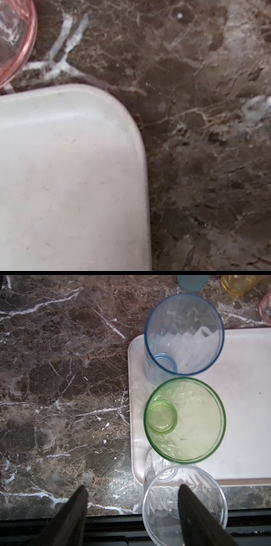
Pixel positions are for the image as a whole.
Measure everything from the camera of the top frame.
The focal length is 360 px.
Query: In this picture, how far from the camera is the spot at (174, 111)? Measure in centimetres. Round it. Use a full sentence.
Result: From the lens, the spot at (174, 111) is about 16 cm away.
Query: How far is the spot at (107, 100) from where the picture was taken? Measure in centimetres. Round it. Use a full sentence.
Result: Measured from the camera, the spot at (107, 100) is 15 cm away.
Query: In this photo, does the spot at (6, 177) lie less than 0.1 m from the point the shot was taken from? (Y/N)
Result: N
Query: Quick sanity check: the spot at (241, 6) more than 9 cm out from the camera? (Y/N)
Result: Y
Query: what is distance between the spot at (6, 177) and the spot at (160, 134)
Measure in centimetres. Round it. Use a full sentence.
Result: The distance separating the spot at (6, 177) and the spot at (160, 134) is roughly 8 cm.
